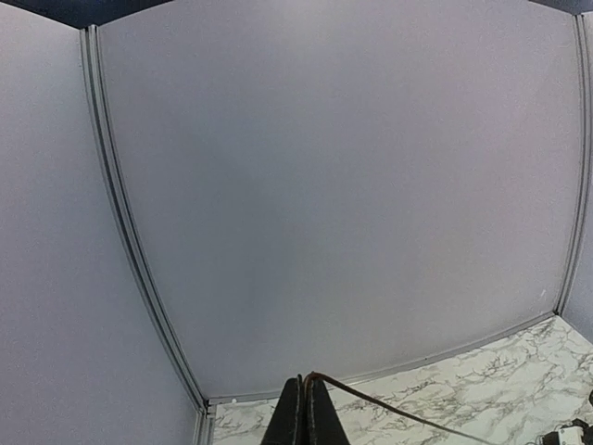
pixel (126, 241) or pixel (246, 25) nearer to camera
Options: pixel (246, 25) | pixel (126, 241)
pixel (246, 25)
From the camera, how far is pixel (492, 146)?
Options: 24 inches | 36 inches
24 inches
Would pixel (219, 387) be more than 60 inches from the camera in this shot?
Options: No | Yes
No
